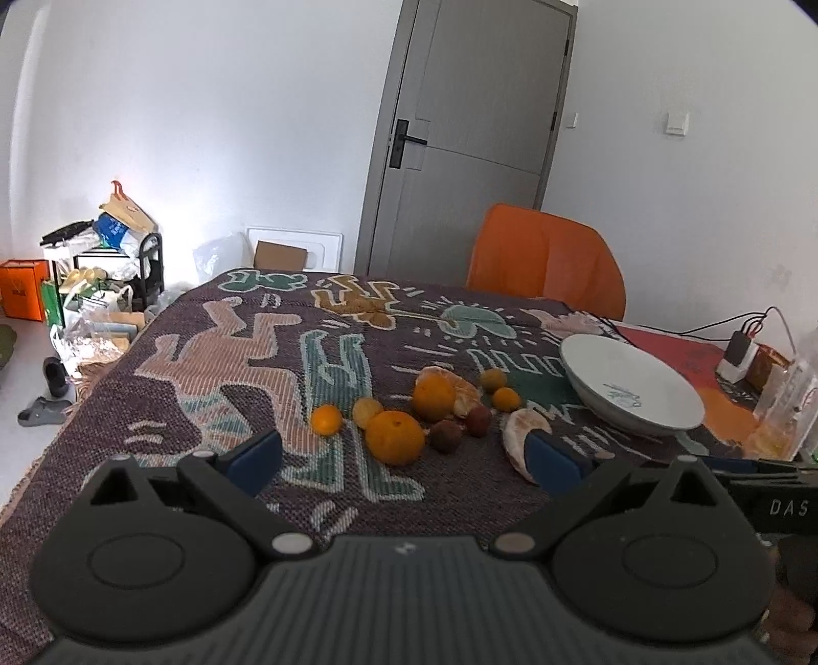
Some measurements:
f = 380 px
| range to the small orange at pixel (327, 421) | 0.28m |
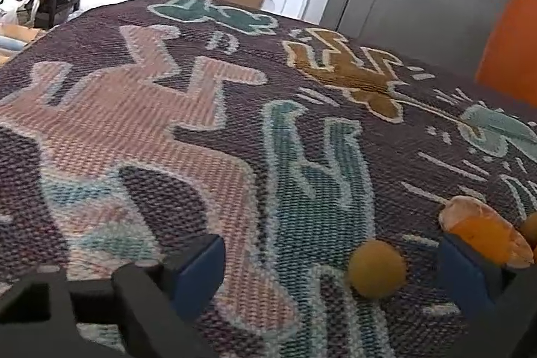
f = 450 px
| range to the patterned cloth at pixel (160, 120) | 0.25m |
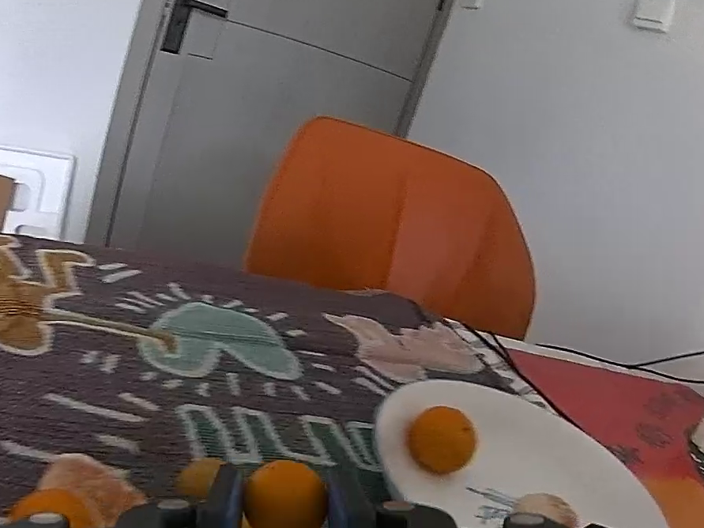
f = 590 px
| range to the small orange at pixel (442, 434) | 0.34m |
